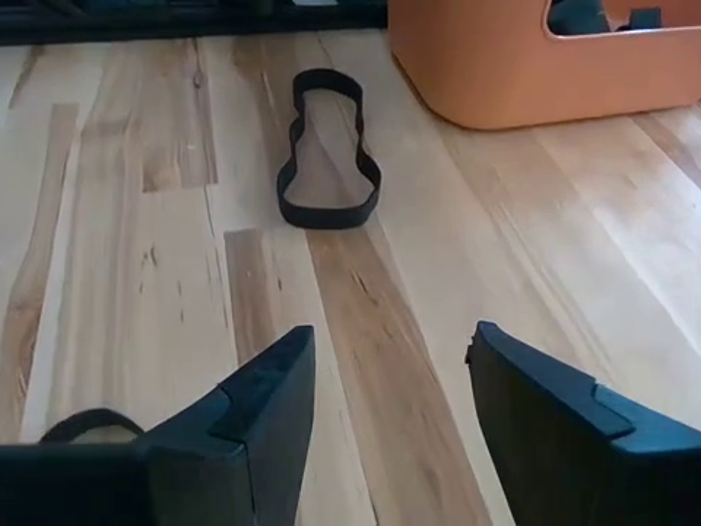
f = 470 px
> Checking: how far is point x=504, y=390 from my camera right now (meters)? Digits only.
0.085
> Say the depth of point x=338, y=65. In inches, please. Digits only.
14.9
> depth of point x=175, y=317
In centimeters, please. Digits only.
22.7
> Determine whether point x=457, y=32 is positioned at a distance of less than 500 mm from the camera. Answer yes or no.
yes
